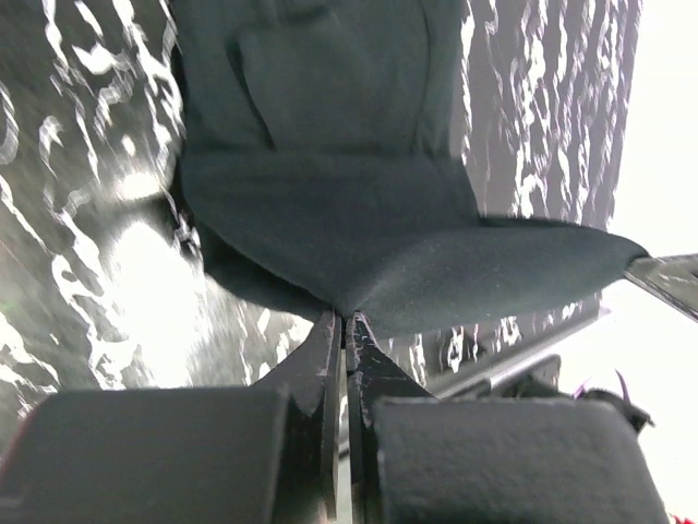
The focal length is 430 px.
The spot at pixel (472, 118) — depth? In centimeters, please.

roughly 43.1 cm

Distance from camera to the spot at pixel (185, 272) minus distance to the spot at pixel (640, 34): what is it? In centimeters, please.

roughly -32.2 cm

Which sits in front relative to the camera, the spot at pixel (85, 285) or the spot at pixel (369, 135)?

the spot at pixel (85, 285)

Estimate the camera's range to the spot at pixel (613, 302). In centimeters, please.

roughly 78.1 cm

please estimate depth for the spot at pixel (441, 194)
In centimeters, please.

roughly 40.3 cm

